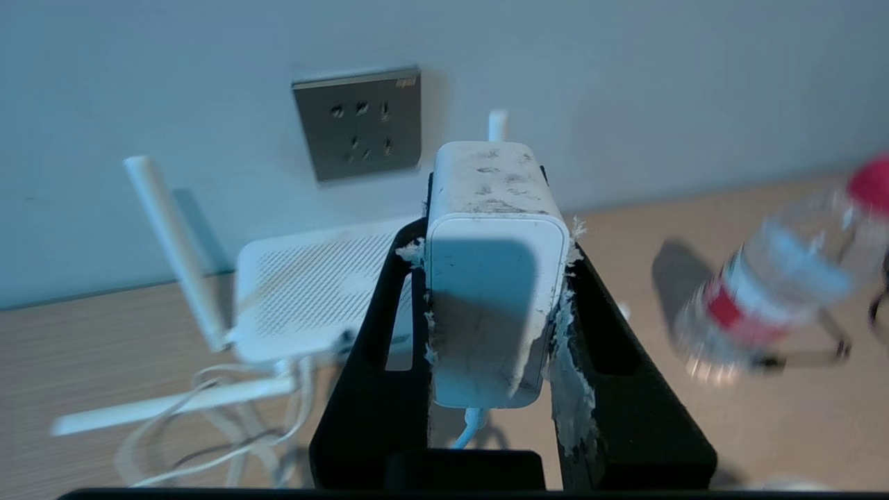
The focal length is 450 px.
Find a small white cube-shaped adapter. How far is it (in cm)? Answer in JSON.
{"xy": [498, 238], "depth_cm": 9.2}
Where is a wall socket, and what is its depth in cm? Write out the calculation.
Pixel: (359, 110)
Endpoints: (304, 131), (420, 117)
Apparent size = √((420 − 304)² + (131 − 117)²) = 117 px
Actual size ≈ 8.1 cm
Distance from the camera = focal length × actual size ÷ apparent size = 450 × 8.1 ÷ 117 = 31.2 cm
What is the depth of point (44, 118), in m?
0.272
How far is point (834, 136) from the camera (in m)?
0.514
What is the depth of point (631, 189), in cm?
49.7
